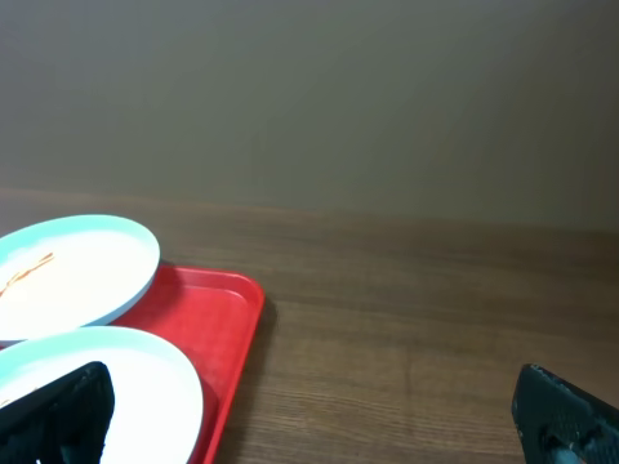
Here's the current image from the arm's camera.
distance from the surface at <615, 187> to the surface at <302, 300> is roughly 45.7 centimetres
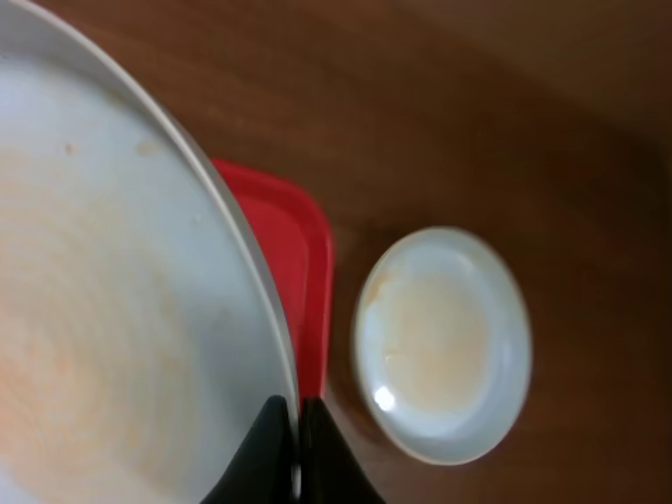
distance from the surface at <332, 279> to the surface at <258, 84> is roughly 16.0 centimetres
